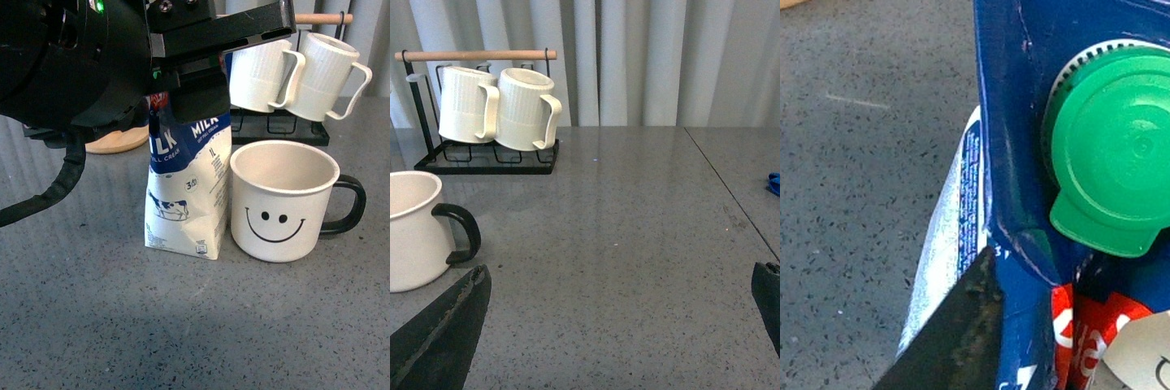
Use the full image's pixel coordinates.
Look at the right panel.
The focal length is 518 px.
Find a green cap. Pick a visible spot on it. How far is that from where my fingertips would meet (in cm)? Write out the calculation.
Where the fingertips would meet: pixel (1076, 253), depth ≈ 10.2 cm
Green cap: pixel (1140, 147), depth ≈ 7.9 cm
Forward = object depth - fingertip depth = 7.9 - 10.2 = -2.3 cm
Right of the fingertips ≈ 0.8 cm
Down from the fingertips ≈ -2.1 cm
Straight-line distance = sqrt(forward^2 + right^2 + down^2) = sqrt((-2.3)^2 + 0.8^2 + (-2.1)^2) = 3.2 cm
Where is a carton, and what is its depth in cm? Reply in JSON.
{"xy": [1135, 32], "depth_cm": 8.2}
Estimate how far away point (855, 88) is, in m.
0.299
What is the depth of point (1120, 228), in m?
0.081
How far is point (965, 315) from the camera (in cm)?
7.6
